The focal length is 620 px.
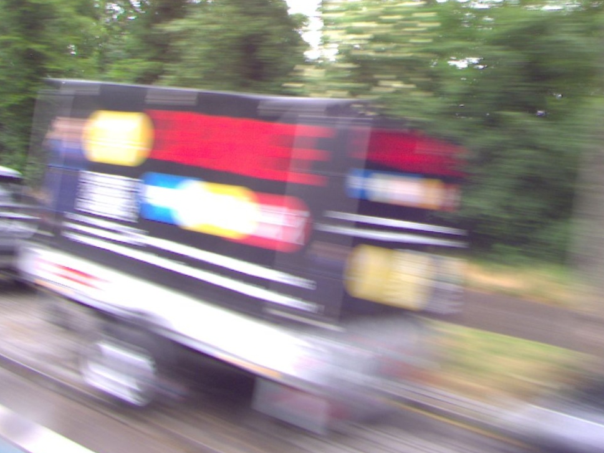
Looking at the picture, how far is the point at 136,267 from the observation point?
4559 millimetres

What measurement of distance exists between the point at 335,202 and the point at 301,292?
53cm

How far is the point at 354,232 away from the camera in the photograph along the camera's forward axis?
374cm

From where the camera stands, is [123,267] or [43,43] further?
[43,43]

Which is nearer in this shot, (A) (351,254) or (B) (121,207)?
(A) (351,254)

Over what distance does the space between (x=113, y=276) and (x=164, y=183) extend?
0.83 meters

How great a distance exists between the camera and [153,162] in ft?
14.9

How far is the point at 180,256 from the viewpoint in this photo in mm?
4307

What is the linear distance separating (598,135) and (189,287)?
9.63m

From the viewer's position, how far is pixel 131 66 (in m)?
17.6

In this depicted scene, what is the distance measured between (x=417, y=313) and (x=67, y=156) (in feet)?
10.1

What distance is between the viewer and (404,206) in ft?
13.5

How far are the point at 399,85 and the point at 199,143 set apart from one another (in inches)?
364

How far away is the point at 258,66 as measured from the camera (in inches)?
617

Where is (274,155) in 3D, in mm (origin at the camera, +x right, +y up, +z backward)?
(-159, 416, -3796)

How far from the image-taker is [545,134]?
1159 cm

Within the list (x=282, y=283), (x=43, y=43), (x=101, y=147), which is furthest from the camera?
(x=43, y=43)

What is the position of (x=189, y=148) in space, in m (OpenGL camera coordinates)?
(-0.75, 0.51, -4.32)

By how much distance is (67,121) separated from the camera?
5154mm

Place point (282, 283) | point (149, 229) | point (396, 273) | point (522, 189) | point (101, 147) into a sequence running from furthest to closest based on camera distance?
point (522, 189)
point (101, 147)
point (149, 229)
point (396, 273)
point (282, 283)

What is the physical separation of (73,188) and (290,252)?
231 centimetres

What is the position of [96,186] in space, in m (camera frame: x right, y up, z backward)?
(-1.54, 0.29, -4.90)

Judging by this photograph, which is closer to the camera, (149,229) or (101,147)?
(149,229)
